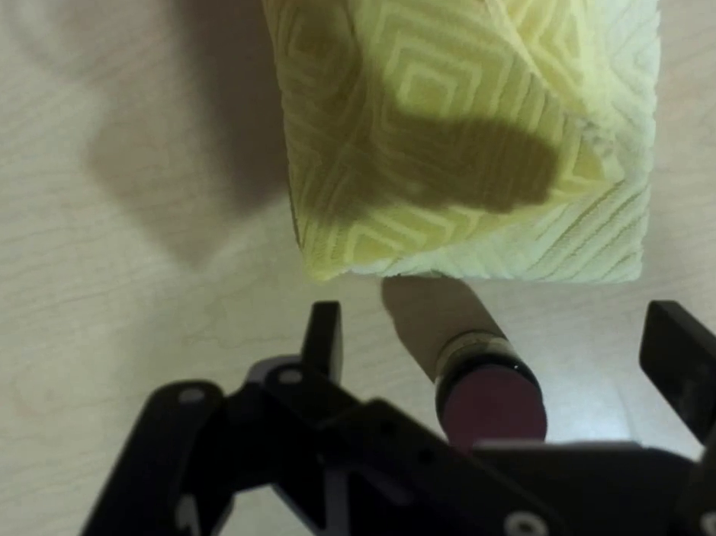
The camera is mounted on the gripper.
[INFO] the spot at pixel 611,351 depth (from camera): 296 mm.
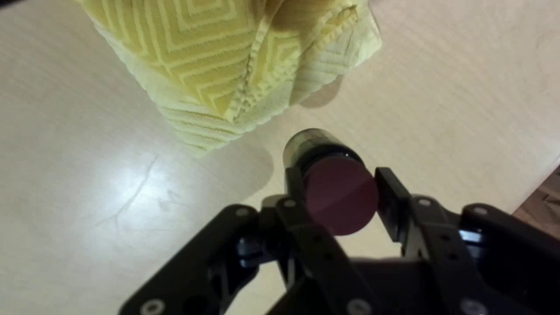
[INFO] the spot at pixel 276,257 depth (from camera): 123 mm.
